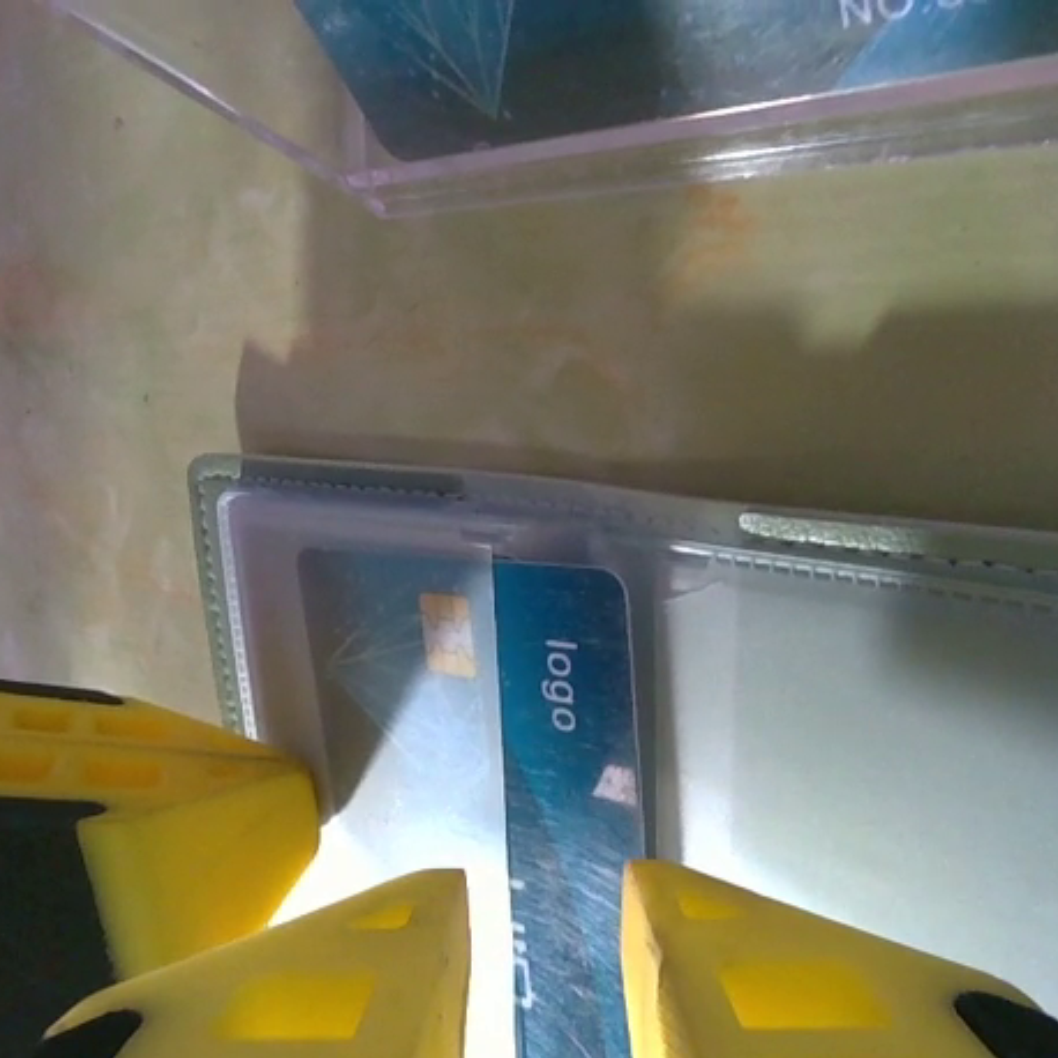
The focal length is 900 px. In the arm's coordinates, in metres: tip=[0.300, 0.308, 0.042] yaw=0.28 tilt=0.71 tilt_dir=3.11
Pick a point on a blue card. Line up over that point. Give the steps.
Blue card: pixel (560, 751)
Where the gripper would land: (641, 833)
Offset right in the image: about -0.011 m
Offset up in the image: about 0.008 m
Image right, in the arm's axes = (cos(yaw), sin(yaw)) = (cos(0.28), sin(0.28)) = (0.961, 0.276)
Image up, in the arm's axes = (-sin(yaw), cos(yaw)) = (-0.276, 0.961)
Move = offset right * image right + offset up * image up = -0.011 * (0.961, 0.276) + 0.008 * (-0.276, 0.961) = (-0.013, 0.005) m
Target = tip + move = (0.300, 0.308) + (-0.013, 0.005) = (0.287, 0.313) m
Length of the move = sqrt((-0.013)^2 + 0.005^2) = 0.014 m
Lined up before moving (within 0.02 m)? 0.014 < 0.02, so yes
